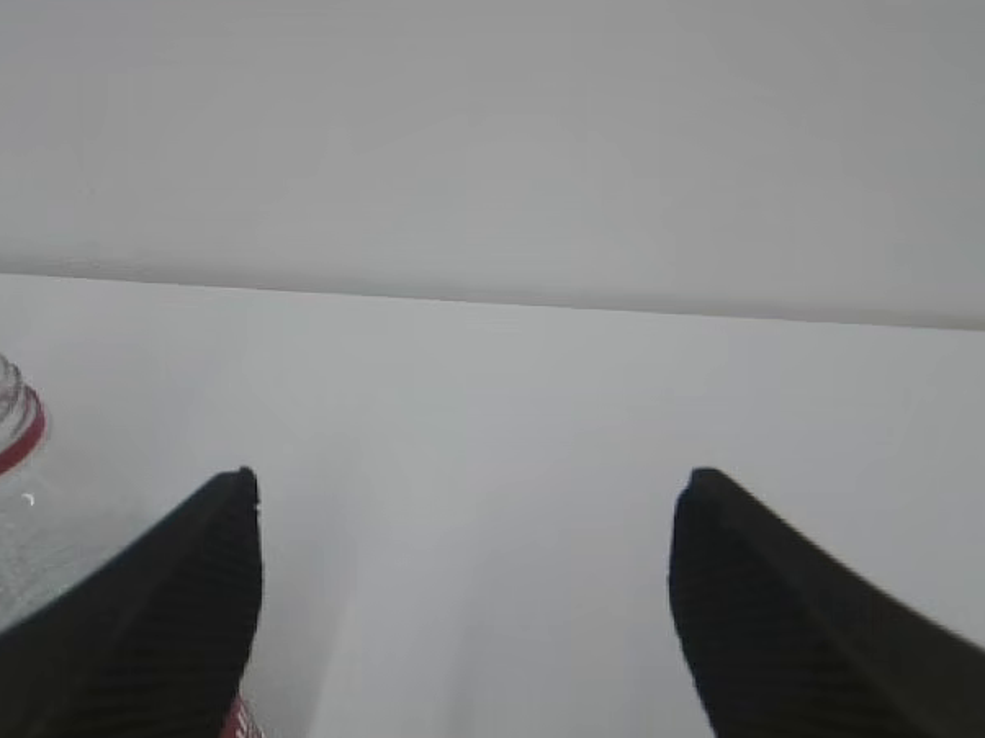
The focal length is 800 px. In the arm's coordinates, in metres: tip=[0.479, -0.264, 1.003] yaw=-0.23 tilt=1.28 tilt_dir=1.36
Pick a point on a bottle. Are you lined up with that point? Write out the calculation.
Bottle: at (31, 521)
Spot straight below the gripper: below the image
Offset right in the image ≈ -0.105 m
Offset up in the image ≈ 0.043 m
Image right, in the arm's axes = (cos(yaw), sin(yaw)) = (cos(-0.23), sin(-0.23)) = (0.974, -0.228)
Image up, in the arm's axes = (-sin(yaw), cos(yaw)) = (0.228, 0.974)
Move = offset right * image right + offset up * image up = -0.105 * (0.974, -0.228) + 0.043 * (0.228, 0.974) = (-0.092, 0.066) m
New position = tip + move = (0.479, -0.264) + (-0.092, 0.066) = (0.387, -0.198) m
Distance to move = sqrt((-0.092)^2 + 0.066^2) = 0.113 m
Lined up (within 0.02 m)? 0.113 >= 0.02, so no
